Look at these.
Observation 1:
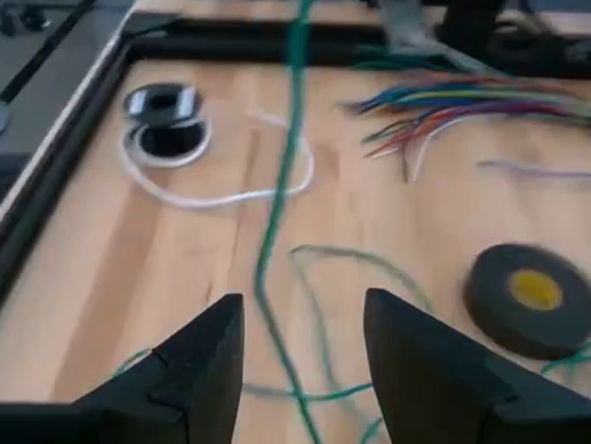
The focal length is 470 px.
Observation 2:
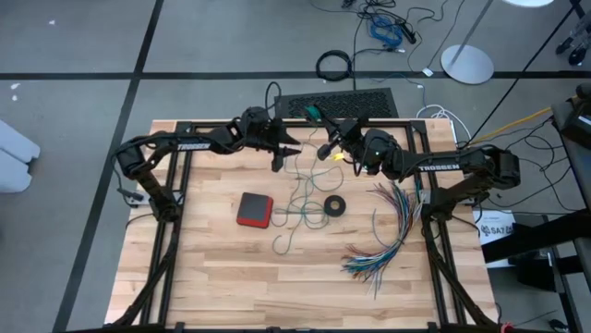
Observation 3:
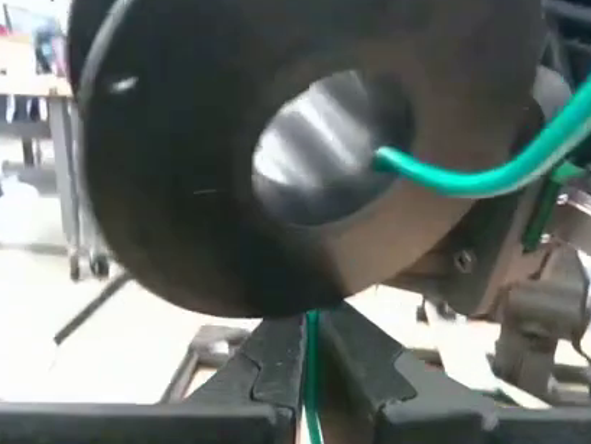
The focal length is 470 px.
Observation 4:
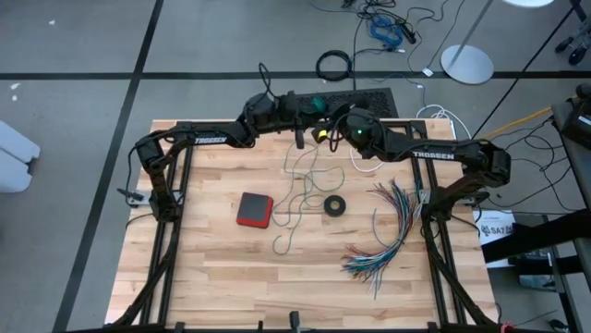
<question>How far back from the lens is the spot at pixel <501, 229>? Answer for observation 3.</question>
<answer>4.3 inches</answer>
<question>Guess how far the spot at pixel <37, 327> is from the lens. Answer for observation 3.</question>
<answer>73.9 inches</answer>
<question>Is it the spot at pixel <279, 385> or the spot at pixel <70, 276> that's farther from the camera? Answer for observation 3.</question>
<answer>the spot at pixel <70, 276></answer>
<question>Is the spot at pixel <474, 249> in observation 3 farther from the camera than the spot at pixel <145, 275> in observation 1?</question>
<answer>no</answer>
